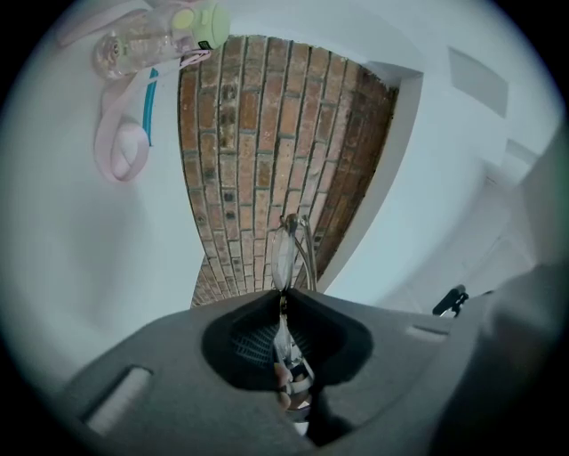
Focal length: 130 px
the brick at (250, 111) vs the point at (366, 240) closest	brick at (250, 111)
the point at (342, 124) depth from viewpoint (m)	0.36
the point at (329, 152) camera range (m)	0.42
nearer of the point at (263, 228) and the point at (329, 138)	point at (329, 138)
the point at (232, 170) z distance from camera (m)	0.39
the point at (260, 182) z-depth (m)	0.44
